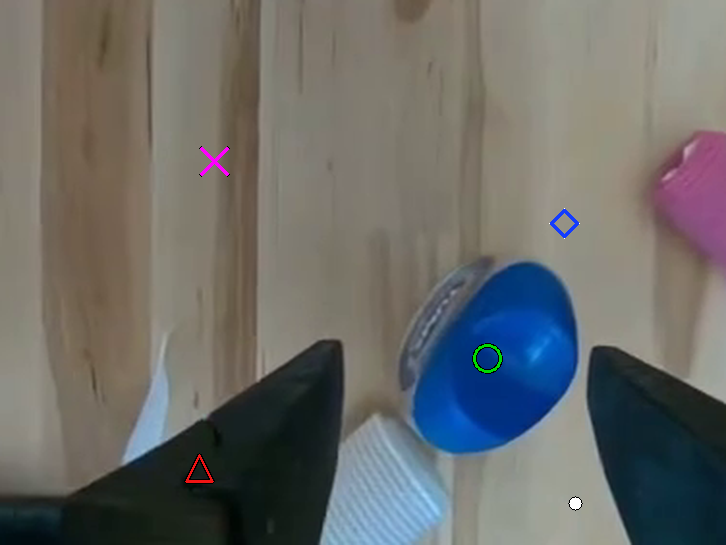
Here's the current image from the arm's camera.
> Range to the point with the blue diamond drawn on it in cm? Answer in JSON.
{"value_cm": 28.1}
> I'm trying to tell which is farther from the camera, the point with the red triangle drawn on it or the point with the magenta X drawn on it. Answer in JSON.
{"value": "point with the magenta X drawn on it"}
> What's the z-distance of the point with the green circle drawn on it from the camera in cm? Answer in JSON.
{"value_cm": 19.1}
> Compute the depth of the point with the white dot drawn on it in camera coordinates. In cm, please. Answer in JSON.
{"value_cm": 28.7}
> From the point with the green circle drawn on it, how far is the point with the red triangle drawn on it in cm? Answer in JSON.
{"value_cm": 13.6}
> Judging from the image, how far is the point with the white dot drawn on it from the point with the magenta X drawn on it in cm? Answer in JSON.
{"value_cm": 22.6}
